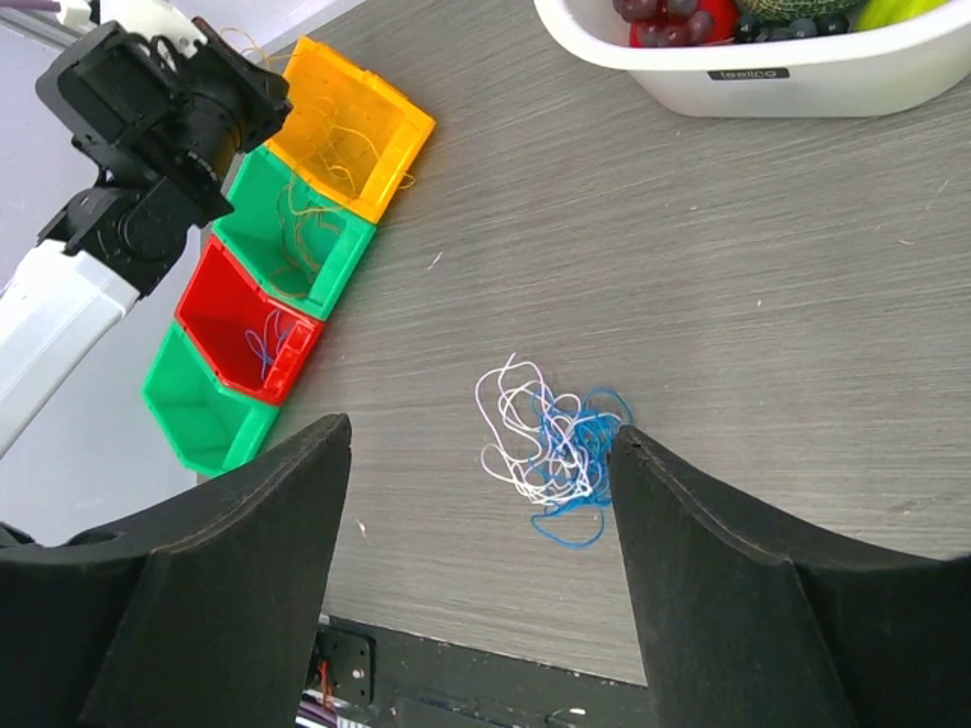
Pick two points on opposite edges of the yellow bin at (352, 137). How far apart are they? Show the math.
Real size ~ 12.4 cm
Opposite edges: (308, 183), (373, 73)
Size in pixels = sqrt((373 - 308)**2 + (183 - 73)**2) = 128 px
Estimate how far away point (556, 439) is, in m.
0.51
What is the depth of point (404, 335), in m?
0.62
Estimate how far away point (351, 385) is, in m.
0.66
